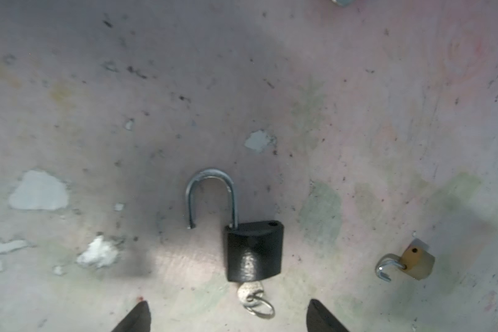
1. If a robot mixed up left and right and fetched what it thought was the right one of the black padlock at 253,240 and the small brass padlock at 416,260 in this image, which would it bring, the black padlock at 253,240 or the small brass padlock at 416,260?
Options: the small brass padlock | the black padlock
the black padlock
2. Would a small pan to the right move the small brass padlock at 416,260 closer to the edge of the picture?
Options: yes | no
no
